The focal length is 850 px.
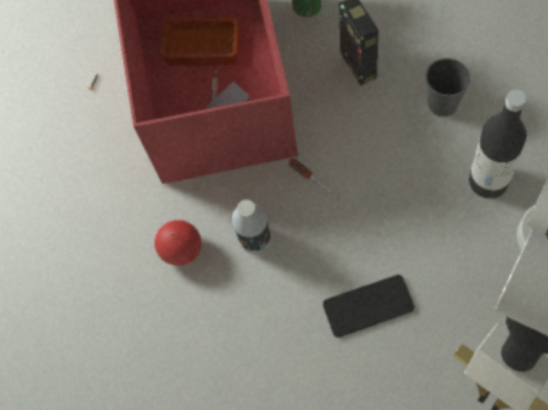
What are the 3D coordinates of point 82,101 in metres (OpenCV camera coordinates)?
(-0.368, -0.202, 1.713)

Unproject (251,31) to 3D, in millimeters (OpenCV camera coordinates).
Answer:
(-43, -351, 1744)

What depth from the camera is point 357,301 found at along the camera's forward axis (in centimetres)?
148.6

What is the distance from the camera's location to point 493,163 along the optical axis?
4.672 ft

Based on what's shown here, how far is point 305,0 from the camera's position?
1695 mm

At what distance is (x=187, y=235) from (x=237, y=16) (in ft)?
1.70

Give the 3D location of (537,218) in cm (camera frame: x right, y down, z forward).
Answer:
(43.9, 2.2, 137.5)

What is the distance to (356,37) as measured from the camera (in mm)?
1552

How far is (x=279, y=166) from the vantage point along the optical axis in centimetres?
161.8

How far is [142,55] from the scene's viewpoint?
67.97 inches

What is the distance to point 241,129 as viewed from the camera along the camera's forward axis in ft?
4.90

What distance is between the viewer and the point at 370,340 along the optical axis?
1464 millimetres

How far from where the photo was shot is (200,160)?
156.7 centimetres
